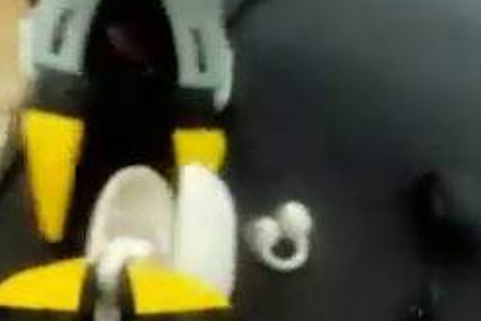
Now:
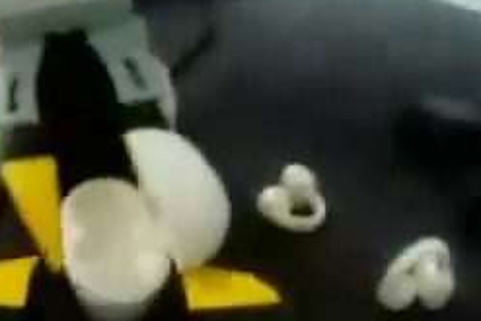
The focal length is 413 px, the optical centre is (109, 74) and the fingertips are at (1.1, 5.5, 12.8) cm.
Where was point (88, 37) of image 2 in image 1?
out of view
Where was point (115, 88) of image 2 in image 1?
[178, 61]
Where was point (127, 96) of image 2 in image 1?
[187, 75]
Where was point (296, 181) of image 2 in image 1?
[291, 219]
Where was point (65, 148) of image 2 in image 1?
[100, 115]
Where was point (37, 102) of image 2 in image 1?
[86, 48]
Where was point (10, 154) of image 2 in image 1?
[39, 103]
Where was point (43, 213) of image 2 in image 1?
[56, 185]
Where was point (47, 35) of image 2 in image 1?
out of view
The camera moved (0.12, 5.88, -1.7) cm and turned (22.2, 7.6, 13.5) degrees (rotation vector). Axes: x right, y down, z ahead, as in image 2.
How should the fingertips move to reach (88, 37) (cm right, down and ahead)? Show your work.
Same point in image 1: out of view, so can't triangulate
Depth by eye: about 21.4 cm
Right of the camera = (x - centre x) * depth / focal length = (88 - 109) * 21.4 / 413 = -1.1 cm
Down from the camera = (y - centre y) * depth / focal length = (37 - 74) * 21.4 / 413 = -1.9 cm
Offset = (right, down, depth) - fingertips = (-1.1, -1.9, 21.4) - (1.1, 5.5, 12.8) = (-2.2, -7.4, 8.6) cm
Would the fingertips close on that exact spot? no
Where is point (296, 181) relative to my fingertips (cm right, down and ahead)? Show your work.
Same point in image 1: (291, 219)
Lens distortion: noticeable, but triangulation still works here
With the camera's turn undone = (291, 219) rotated by (-22.2, -7.6, -13.5) degrees = (314, 367)
Shift in y = 367 - 181 = 186 px
Pixels from centre = 367 - 74 = 293 px
Depth = (focal length * move down - pixels from centre * move ahead) / shift = (413 * 5.88 - 293 * (-1.7)) / 186 = (2428.44 - (-498.1)) / 186 = 2926.54 / 186 = 15.7 cm
Right of the camera: about 7.8 cm
Down from the camera: about 4.6 cm
Offset = (right, down, depth) - fingertips = (7.8, 4.6, 15.7) - (1.1, 5.5, 12.8) = (6.7, -0.9, 2.9) cm
Would the fingertips close on that exact spot? no
